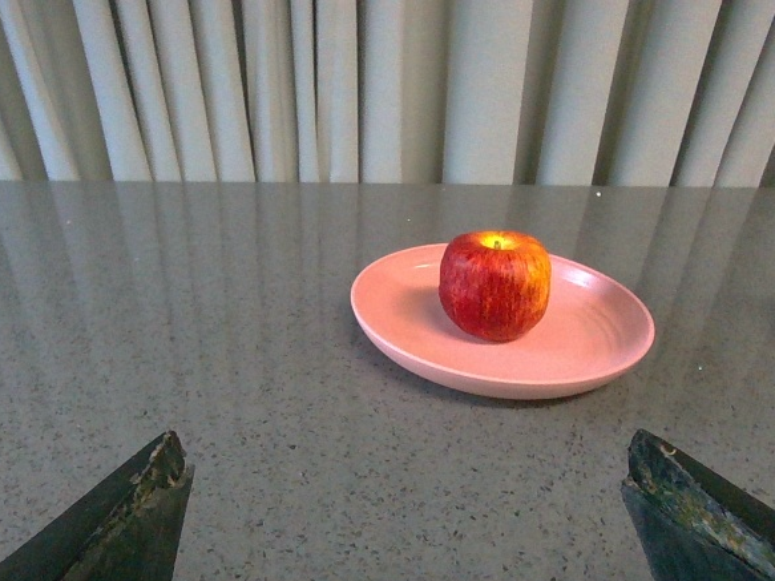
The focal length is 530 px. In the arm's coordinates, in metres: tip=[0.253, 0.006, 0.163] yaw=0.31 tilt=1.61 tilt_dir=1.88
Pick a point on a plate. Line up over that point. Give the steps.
Plate: pixel (588, 358)
Spot straight below the gripper: below the image
Offset right in the image ≈ 0.143 m
Offset up in the image ≈ 0.204 m
Image right, in the arm's axes = (cos(yaw), sin(yaw)) = (cos(0.31), sin(0.31)) = (0.952, 0.305)
Image up, in the arm's axes = (-sin(yaw), cos(yaw)) = (-0.305, 0.952)
Move = offset right * image right + offset up * image up = 0.143 * (0.952, 0.305) + 0.204 * (-0.305, 0.952) = (0.074, 0.238) m
Goal = tip + move = (0.253, 0.006) + (0.074, 0.238) = (0.327, 0.244) m
Distance to move = sqrt(0.074^2 + 0.238^2) = 0.249 m
Lined up already (within 0.02 m)? 0.249 >= 0.02, so no
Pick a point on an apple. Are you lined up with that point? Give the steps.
Apple: pixel (493, 282)
Spot straight below the gripper: below the image
Offset right in the image ≈ 0.078 m
Offset up in the image ≈ 0.211 m
Image right, in the arm's axes = (cos(yaw), sin(yaw)) = (cos(0.31), sin(0.31)) = (0.952, 0.305)
Image up, in the arm's axes = (-sin(yaw), cos(yaw)) = (-0.305, 0.952)
Move = offset right * image right + offset up * image up = 0.078 * (0.952, 0.305) + 0.211 * (-0.305, 0.952) = (0.010, 0.225) m
Goal = tip + move = (0.253, 0.006) + (0.010, 0.225) = (0.263, 0.231) m
Distance to move = sqrt(0.010^2 + 0.225^2) = 0.225 m
Lined up (within 0.02 m)? 0.225 >= 0.02, so no
